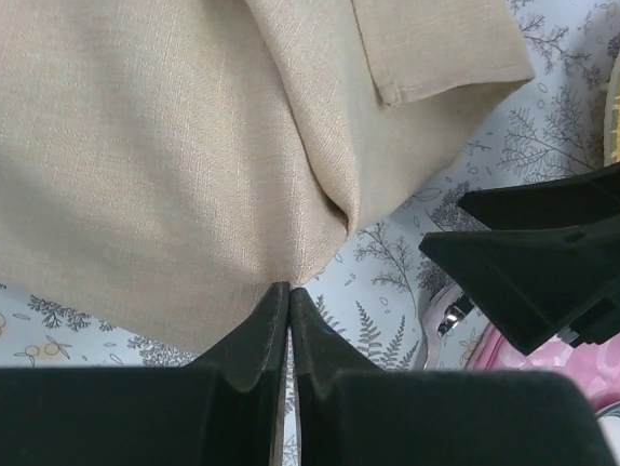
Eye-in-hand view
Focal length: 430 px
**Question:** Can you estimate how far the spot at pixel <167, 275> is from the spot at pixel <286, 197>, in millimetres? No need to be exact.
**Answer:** Approximately 64 millimeters.

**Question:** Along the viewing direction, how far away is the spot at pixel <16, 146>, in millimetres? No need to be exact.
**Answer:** Approximately 170 millimeters.

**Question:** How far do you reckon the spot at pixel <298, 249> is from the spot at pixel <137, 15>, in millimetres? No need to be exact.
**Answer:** Approximately 116 millimeters.

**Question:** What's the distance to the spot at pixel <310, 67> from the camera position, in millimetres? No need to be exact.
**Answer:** Approximately 179 millimeters.

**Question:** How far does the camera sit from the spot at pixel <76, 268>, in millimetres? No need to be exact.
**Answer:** Approximately 193 millimeters.

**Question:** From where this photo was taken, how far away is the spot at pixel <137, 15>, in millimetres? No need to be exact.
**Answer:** Approximately 171 millimeters.

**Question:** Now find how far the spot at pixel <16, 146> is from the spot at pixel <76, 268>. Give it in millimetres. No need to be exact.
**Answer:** Approximately 59 millimeters.

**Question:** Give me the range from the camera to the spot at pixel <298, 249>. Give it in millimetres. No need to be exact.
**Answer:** Approximately 172 millimeters.

